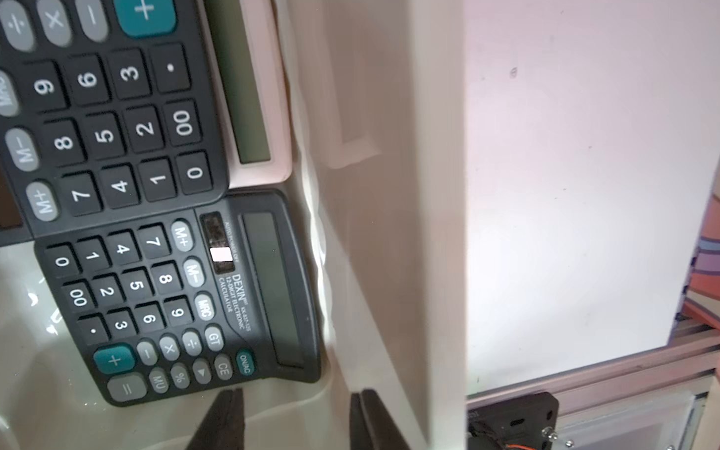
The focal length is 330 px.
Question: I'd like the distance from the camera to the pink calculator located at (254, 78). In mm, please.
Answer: The depth is 152 millimetres.

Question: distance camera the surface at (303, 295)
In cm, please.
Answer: 19.6 centimetres or so.

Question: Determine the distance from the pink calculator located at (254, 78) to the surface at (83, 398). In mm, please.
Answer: Around 218 millimetres, point to point.

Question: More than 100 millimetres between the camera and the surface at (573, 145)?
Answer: Yep

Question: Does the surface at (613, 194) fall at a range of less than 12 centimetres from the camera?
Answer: Nope

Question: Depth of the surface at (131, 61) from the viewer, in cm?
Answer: Maybe 12.5 centimetres.

